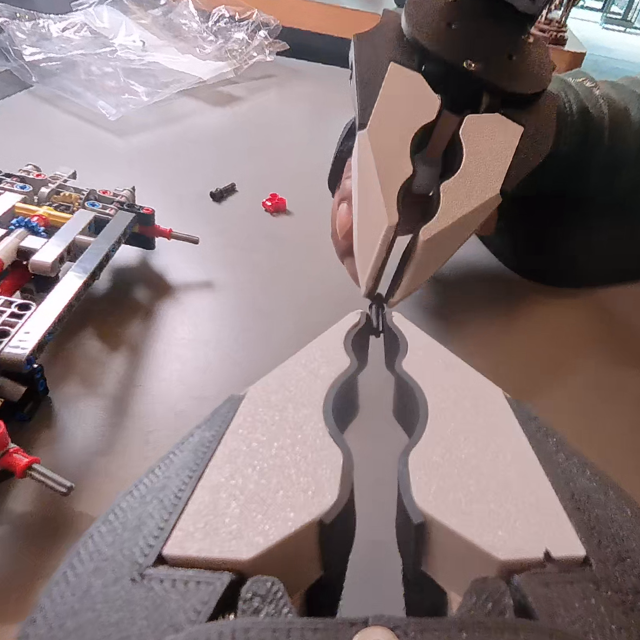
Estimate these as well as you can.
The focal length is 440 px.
Operator: Depth estimate for pixel (595, 301), please. Give it in centimeters. Answer in JSON.
Robot: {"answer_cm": 27.9}
Operator: Roughly how far is pixel (210, 203) from pixel (414, 311) in the actual scene? Give it in centimeters. Answer in JSON.
Robot: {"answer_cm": 17.8}
Operator: Depth reading at pixel (414, 311)? Give it in centimeters. Answer in JSON.
Robot: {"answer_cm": 26.5}
Operator: Which is closer to the camera if you compare pixel (548, 202) and pixel (20, 515)? Answer in JSON.
Robot: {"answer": "pixel (20, 515)"}
Operator: Determine the distance from pixel (20, 515) to pixel (548, 202). Give it in centimeters. Answer in JSON.
Robot: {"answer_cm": 37.0}
Operator: distance camera pixel (526, 581)
Give it in centimeters. Answer in JSON.
Robot: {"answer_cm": 5.5}
Operator: Does pixel (639, 48) or pixel (210, 203) sit farther from the camera? Answer in JSON.
Robot: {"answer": "pixel (639, 48)"}
